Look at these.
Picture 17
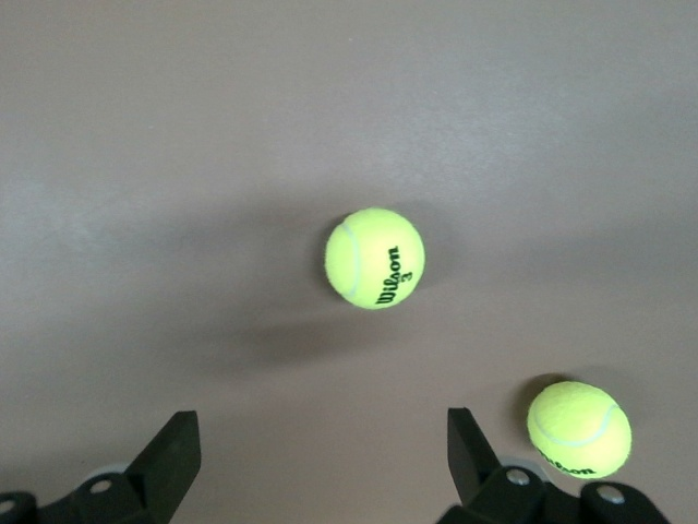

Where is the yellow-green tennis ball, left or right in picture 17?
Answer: right
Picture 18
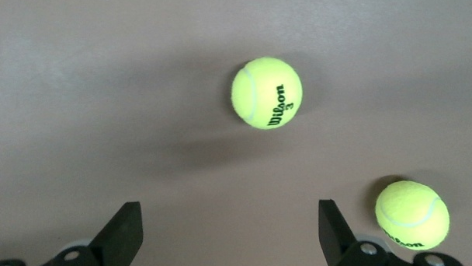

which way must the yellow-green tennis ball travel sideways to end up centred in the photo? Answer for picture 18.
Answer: left
